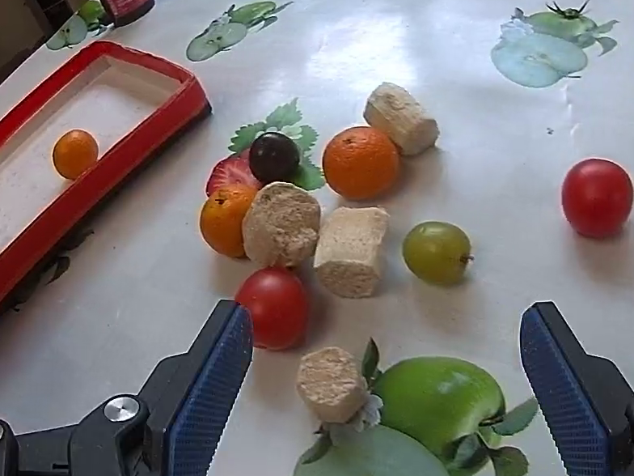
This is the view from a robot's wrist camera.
Operator: Relative to the red tomato at pixel (597, 193), which way is the dark fruit at pixel (273, 157) in the photo: right or left?
Options: left | right
Robot: left
Operator: Quick one: in the image, is the green grape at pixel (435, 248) right of the dark fruit at pixel (273, 157) or left of it?
Options: left | right
Robot: right
Operator: Is the green grape narrow enough for gripper fingers that max out at 0.52 in?
Options: No | Yes
Robot: No
Operator: If you start at the green grape and move toward the dark fruit at pixel (273, 157) in the picture, do you go down or up?
Options: down | up
Robot: up
